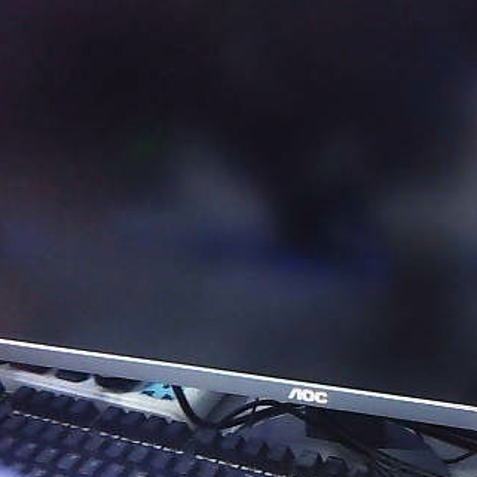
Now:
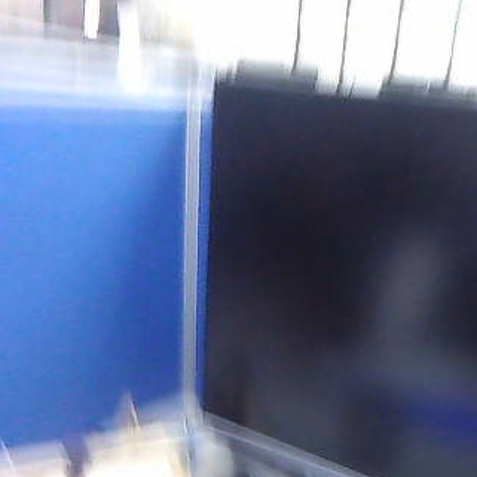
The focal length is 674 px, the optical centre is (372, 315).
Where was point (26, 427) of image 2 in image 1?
out of view
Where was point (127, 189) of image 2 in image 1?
out of view
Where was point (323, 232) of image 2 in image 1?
out of view
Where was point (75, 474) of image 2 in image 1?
out of view
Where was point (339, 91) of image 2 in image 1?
out of view
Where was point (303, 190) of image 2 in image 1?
out of view
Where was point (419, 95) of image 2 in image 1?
out of view
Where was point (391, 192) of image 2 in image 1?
out of view
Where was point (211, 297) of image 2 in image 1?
out of view
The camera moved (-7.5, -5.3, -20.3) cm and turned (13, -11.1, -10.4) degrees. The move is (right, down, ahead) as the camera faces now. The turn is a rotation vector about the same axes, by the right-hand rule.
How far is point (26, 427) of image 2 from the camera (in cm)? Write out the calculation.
Same point in image 1: out of view, so can't triangulate
Depth by eye ≈ 80.3 cm
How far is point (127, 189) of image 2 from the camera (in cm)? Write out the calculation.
Same point in image 1: out of view, so can't triangulate
Depth by eye ≈ 83.3 cm
